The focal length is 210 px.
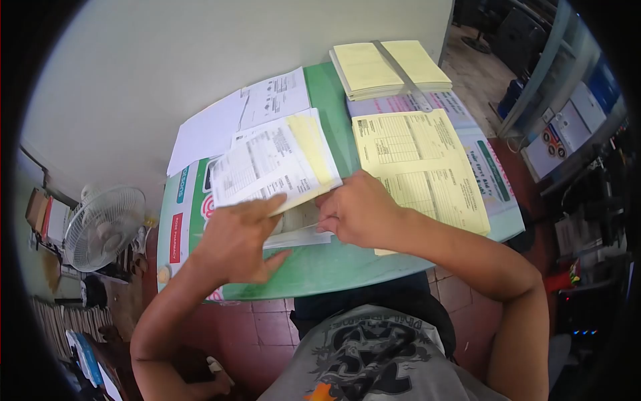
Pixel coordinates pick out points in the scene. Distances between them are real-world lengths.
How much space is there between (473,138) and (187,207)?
0.694 meters

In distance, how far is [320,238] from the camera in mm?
345

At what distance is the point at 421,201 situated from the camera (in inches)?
12.49

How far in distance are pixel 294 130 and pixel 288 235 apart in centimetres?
22.0

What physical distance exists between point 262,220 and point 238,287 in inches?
7.08

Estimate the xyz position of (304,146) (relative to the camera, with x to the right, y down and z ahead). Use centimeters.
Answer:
(-4.3, -11.2, 38.4)

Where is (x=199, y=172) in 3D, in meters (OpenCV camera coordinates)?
(-0.332, -0.083, 0.457)

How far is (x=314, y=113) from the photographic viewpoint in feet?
1.363

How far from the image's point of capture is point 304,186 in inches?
13.85

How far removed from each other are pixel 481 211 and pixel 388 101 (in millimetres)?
327

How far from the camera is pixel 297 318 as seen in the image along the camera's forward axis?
19.17 inches

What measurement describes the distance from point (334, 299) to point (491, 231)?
373 mm

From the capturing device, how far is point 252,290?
0.328 meters

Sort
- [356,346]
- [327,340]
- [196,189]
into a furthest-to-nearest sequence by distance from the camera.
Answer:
[196,189], [327,340], [356,346]

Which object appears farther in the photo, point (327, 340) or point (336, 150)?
point (336, 150)

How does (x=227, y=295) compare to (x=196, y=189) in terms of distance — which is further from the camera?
(x=196, y=189)

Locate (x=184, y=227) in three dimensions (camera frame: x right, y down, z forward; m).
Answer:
(-0.338, 0.055, 0.401)

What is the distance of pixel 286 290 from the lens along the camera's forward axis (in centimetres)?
32.0

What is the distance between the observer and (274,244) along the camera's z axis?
337 millimetres

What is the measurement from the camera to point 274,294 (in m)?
0.320

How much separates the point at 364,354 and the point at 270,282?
19.8 centimetres

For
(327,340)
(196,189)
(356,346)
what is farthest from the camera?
(196,189)

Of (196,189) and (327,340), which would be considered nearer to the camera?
(327,340)
